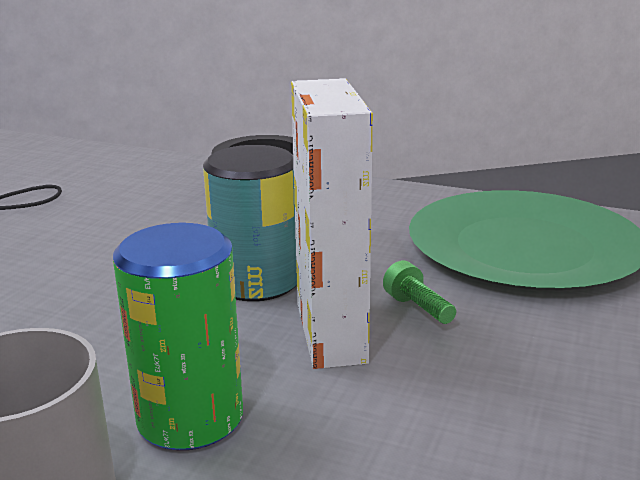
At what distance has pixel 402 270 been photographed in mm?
599

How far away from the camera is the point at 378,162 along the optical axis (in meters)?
3.195

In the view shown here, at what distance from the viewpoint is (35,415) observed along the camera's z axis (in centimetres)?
35.0

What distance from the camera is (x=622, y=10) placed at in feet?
10.489

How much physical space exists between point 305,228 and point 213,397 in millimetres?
131

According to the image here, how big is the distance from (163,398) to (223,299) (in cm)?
6.7

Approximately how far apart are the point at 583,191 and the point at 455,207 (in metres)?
2.510

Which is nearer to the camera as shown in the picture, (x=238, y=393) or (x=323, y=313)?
(x=238, y=393)

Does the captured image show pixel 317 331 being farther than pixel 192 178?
No

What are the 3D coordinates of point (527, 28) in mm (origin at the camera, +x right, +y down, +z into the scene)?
(843, -859, 3121)

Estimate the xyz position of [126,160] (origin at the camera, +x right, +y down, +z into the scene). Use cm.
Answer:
(-23.7, -9.7, 93.9)

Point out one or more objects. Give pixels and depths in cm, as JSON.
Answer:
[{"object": "box", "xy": [333, 219], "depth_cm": 48.4}, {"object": "bolt", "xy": [412, 289], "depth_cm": 59.0}]

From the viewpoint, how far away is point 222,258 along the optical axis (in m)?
0.419

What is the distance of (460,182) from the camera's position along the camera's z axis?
3197 millimetres

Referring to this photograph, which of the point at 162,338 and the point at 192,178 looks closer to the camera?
the point at 162,338

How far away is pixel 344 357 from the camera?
0.528 m

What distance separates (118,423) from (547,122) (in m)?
3.116

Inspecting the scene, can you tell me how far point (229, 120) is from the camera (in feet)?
9.715
